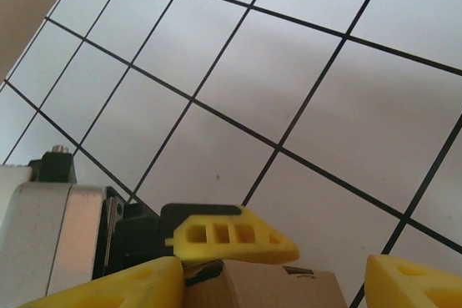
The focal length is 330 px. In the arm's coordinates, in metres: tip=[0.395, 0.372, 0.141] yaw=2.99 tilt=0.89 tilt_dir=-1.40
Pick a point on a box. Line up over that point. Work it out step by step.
Box: pixel (242, 305)
Spot straight below the gripper: (273, 274)
Offset right in the picture ≈ -0.004 m
Offset up in the picture ≈ -0.007 m
Picture right, in the arm's axes = (cos(yaw), sin(yaw)) = (cos(2.99), sin(2.99)) = (-0.989, 0.151)
Picture up, in the arm's axes = (-sin(yaw), cos(yaw)) = (-0.151, -0.989)
Move = offset right × picture right + offset up × picture up = -0.004 × (-0.989, 0.151) + (-0.007) × (-0.151, -0.989) = (0.005, 0.006) m
New position = tip + move = (0.395, 0.372) + (0.005, 0.006) = (0.400, 0.378) m
Length of the move = √(0.005² + 0.006²) = 0.008 m
Lined up already (within 0.02 m)? 0.008 < 0.02, so yes
